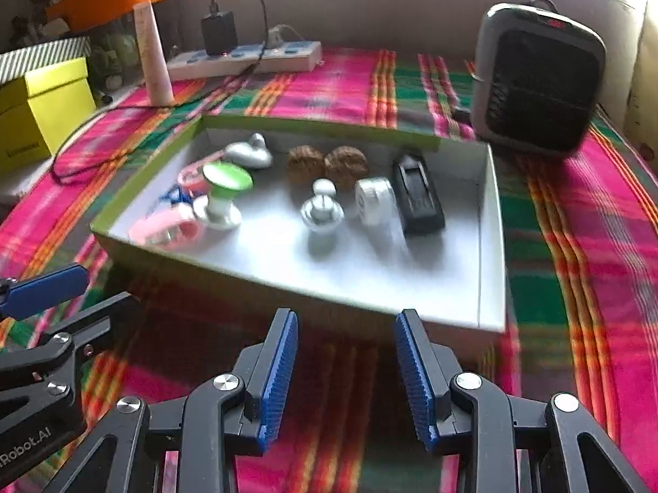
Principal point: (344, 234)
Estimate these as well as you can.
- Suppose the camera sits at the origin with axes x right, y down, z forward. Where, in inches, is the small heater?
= (6.3, -5.0, 8.6)
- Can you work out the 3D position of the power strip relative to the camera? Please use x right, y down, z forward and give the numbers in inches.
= (-5.2, -9.7, 16.0)
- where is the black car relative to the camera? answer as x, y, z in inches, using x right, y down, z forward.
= (1.8, -0.9, 7.9)
